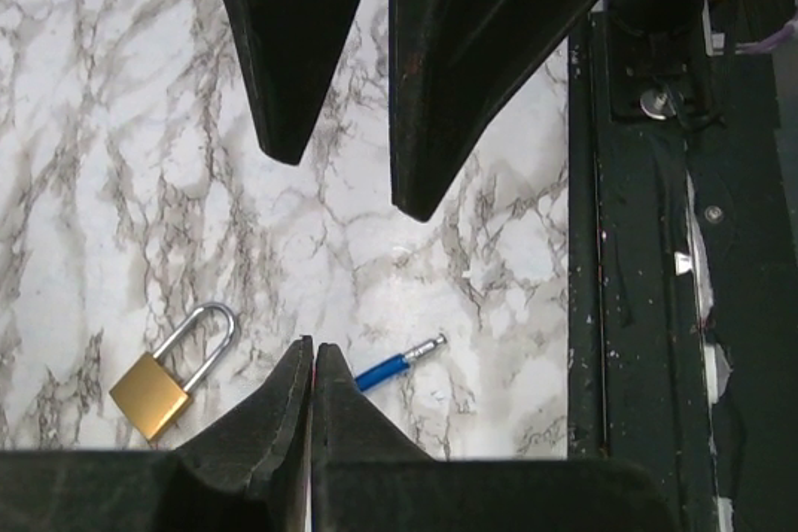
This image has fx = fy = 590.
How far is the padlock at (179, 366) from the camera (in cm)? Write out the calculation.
Physical size ≈ 11.4 cm
Edge pixels: (128, 418), (233, 313)
Size in pixels = √((233 - 128)² + (418 - 313)²) = 148 px
Depth = focal length × physical size / size in pixels = 590 × 11.4 / 148 = 45.4 cm
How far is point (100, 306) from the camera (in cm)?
50.8
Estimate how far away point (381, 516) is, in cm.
3.2
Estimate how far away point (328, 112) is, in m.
0.522
